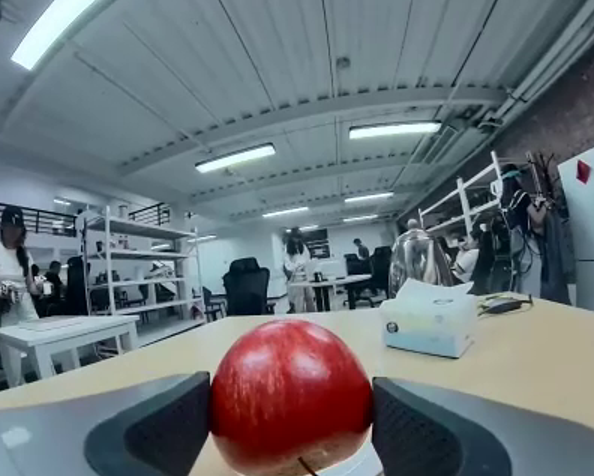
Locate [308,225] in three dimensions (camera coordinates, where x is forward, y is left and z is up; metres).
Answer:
(4.952, -0.245, 0.265)

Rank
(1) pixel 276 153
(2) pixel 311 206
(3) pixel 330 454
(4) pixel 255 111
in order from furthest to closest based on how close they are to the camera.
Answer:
(2) pixel 311 206 > (1) pixel 276 153 > (4) pixel 255 111 > (3) pixel 330 454

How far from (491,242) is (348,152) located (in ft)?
8.752

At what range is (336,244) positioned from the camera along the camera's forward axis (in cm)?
510.5

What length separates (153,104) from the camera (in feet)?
6.805

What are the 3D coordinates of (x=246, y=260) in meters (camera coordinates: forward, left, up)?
(2.335, 0.528, -0.231)

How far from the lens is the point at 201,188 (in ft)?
14.486

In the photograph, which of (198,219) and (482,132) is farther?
(198,219)

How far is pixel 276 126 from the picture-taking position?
8.763ft

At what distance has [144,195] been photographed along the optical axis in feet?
12.121

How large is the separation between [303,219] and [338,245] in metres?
0.971

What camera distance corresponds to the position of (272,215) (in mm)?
4845

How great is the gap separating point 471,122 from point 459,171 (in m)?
1.344

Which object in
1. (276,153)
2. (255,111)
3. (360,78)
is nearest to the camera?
(360,78)

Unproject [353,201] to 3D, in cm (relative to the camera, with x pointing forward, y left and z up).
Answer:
(483.3, -120.3, 78.6)

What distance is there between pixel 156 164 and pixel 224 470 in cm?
361.0

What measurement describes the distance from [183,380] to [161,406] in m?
0.017

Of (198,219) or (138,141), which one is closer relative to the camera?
(138,141)

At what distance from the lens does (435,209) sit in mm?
3909

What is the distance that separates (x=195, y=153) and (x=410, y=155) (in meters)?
3.622

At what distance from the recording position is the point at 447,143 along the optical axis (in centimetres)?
304.2

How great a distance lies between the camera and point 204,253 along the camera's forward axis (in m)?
5.129

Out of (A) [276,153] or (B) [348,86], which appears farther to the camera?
(A) [276,153]
